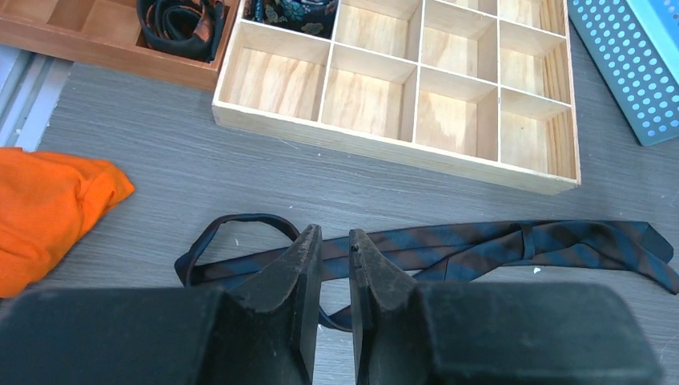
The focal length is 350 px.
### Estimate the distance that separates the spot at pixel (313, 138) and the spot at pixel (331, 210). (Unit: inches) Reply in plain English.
The 3D distance between the spot at pixel (313, 138) and the spot at pixel (331, 210) comes to 3 inches.

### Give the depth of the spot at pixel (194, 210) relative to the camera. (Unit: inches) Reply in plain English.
From the viewpoint of this photo, the spot at pixel (194, 210) is 15 inches away.

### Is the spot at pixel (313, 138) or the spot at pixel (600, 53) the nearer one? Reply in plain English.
For the spot at pixel (313, 138) versus the spot at pixel (600, 53), closer to the camera is the spot at pixel (313, 138).

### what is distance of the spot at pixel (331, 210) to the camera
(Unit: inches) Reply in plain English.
The camera depth at the spot at pixel (331, 210) is 16 inches.

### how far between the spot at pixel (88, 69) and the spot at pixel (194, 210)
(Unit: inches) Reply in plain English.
A string stretched from the spot at pixel (88, 69) to the spot at pixel (194, 210) would measure 8 inches.

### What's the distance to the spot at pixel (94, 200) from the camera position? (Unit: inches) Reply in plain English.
The camera sees the spot at pixel (94, 200) at a depth of 13 inches.

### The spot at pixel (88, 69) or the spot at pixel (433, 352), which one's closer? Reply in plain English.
Depth-wise, of the spot at pixel (433, 352) and the spot at pixel (88, 69), the nearer is the spot at pixel (433, 352).

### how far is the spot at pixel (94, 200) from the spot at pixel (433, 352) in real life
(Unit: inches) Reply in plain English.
The straight-line distance between the spot at pixel (433, 352) and the spot at pixel (94, 200) is 15 inches.

